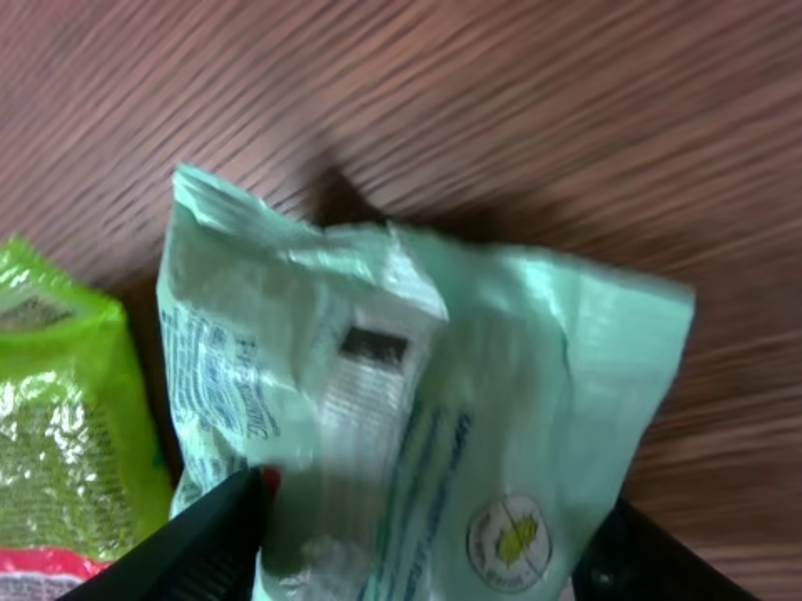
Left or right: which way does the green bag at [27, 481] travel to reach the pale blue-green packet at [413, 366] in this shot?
right
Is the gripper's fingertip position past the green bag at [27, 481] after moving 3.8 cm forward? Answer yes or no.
yes
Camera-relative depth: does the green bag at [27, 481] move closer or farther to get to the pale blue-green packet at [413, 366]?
closer
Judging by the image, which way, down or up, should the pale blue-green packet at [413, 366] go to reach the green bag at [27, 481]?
down
